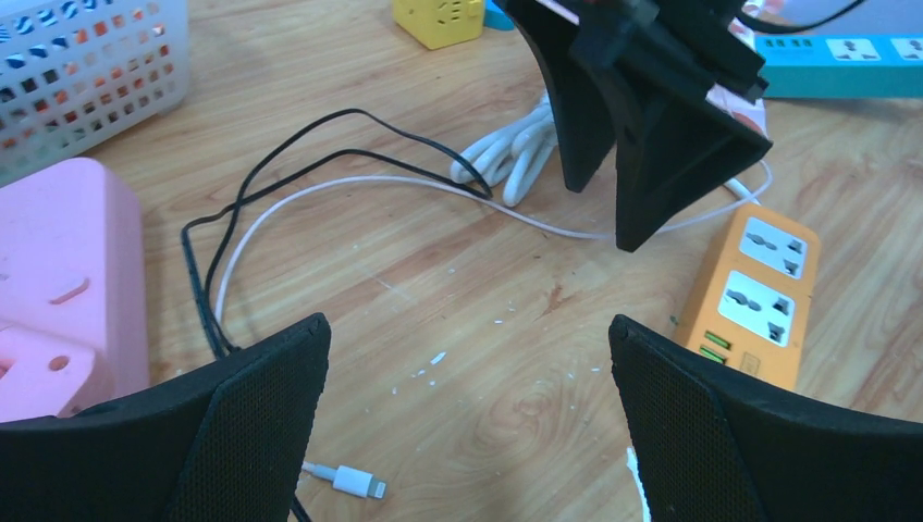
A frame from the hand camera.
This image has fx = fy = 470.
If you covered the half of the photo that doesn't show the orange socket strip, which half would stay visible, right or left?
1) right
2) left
1
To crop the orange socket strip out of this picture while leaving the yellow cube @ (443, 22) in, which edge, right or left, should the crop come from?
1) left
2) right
2
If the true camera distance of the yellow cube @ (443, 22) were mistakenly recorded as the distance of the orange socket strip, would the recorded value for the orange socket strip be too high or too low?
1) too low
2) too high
2
